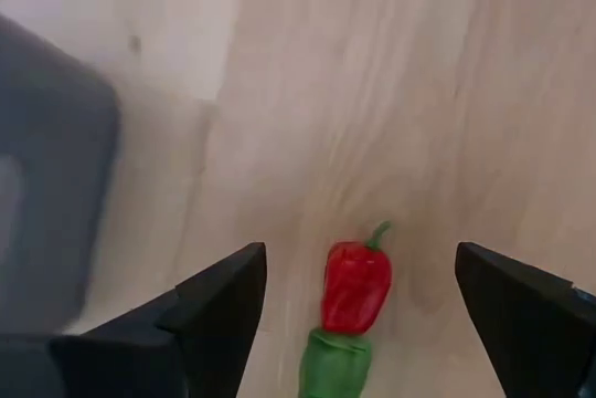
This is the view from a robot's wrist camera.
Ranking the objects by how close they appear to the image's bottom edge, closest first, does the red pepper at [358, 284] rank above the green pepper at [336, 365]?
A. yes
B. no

B.

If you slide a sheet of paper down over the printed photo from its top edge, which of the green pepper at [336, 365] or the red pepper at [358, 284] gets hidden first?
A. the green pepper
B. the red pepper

B.

